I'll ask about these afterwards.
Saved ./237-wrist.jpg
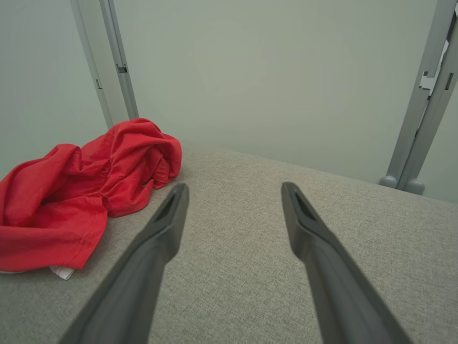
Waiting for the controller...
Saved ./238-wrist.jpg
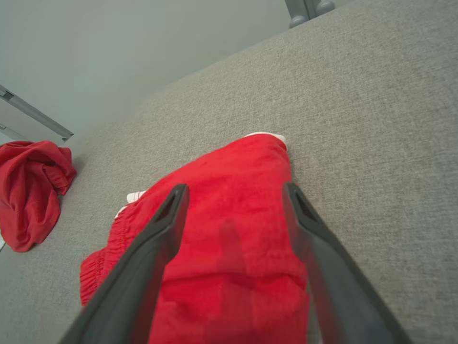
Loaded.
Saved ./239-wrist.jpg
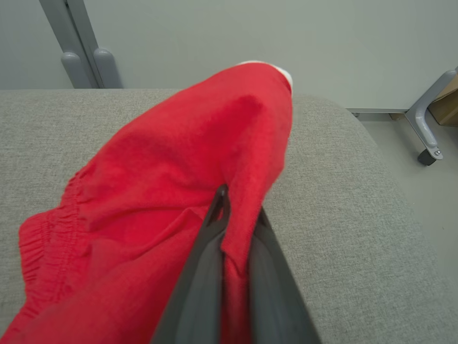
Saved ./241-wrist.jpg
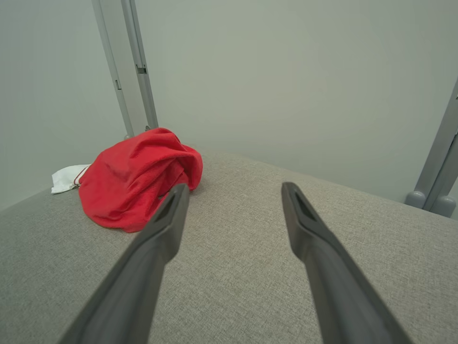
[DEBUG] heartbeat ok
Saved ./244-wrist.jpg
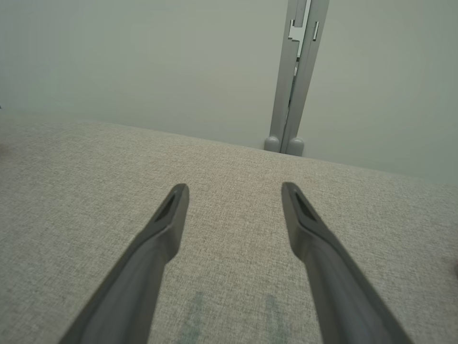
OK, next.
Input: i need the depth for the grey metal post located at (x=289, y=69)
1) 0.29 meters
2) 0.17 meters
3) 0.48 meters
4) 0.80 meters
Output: 3
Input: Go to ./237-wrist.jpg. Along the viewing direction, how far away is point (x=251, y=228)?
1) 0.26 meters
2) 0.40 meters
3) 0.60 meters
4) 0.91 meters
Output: 1
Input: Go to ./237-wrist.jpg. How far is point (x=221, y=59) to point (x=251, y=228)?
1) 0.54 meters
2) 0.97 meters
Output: 1
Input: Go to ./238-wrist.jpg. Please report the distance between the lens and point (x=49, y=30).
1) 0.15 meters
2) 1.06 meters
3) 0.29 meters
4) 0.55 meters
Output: 4
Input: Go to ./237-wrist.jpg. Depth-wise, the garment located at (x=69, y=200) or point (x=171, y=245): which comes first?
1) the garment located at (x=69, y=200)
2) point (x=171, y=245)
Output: 2
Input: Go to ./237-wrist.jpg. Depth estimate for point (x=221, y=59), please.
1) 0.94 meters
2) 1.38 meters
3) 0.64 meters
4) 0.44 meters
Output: 3
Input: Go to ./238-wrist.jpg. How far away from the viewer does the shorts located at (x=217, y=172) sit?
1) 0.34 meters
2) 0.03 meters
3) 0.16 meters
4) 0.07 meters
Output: 3
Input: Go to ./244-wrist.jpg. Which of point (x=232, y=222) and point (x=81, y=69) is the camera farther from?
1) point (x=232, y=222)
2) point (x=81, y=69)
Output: 2
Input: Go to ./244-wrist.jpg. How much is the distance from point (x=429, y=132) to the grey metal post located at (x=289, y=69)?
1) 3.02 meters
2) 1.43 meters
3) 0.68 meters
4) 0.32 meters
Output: 4
